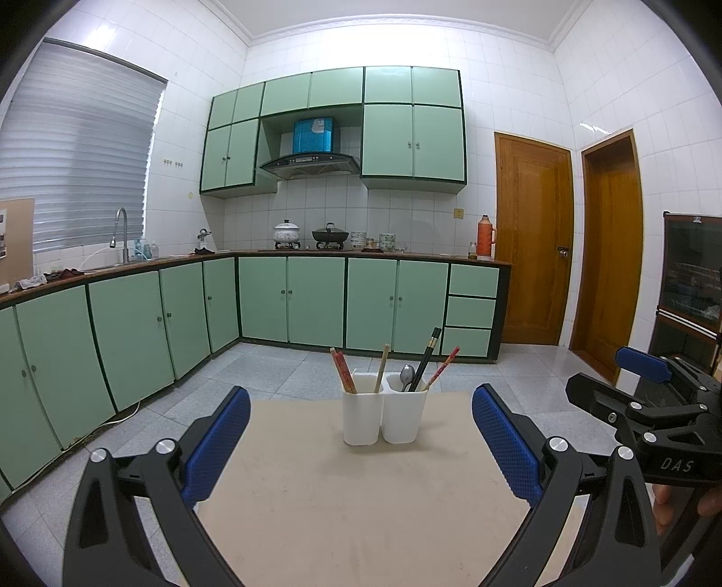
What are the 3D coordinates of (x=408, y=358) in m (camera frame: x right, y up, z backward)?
(0.360, -0.390, -2.075)

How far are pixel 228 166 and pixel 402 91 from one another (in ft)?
5.323

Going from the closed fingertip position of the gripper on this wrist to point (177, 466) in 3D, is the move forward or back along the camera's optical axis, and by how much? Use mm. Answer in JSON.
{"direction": "back", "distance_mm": 64}

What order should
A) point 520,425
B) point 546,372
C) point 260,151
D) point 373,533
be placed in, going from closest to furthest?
point 520,425, point 373,533, point 546,372, point 260,151

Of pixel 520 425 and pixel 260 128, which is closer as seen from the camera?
pixel 520 425

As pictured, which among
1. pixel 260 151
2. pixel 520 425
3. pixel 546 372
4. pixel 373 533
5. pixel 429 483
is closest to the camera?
pixel 520 425

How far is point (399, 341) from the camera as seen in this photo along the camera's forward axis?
2053 millimetres

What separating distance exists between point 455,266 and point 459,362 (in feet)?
2.427

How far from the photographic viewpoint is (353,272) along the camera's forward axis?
1.985m

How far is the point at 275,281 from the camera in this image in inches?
82.89

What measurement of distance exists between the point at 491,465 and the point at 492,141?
103.73 inches

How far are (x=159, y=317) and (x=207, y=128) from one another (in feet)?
6.448

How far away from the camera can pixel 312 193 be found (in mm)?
2428

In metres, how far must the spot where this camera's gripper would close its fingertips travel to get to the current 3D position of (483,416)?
0.061

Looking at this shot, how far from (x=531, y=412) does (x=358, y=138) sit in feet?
8.466

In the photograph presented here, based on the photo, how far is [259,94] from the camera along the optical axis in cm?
183.0

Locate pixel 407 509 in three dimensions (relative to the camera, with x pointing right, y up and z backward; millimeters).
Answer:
(69, -300, -328)

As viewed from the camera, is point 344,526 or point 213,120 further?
point 213,120

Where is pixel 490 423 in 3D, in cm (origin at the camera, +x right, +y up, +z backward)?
(5.5, -5.0, -10.2)

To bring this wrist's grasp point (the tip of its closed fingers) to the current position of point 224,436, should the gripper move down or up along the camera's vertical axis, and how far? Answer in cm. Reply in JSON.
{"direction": "down", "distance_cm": 1.7}

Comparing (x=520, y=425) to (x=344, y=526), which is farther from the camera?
(x=344, y=526)

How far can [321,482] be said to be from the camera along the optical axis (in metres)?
0.379

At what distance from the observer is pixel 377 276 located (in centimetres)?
196.3

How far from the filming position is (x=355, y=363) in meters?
2.001

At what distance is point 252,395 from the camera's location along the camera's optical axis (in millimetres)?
1478

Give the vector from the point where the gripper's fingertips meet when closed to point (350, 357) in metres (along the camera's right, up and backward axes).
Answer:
(-0.079, -0.352, -1.964)

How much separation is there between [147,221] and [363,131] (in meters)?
1.823
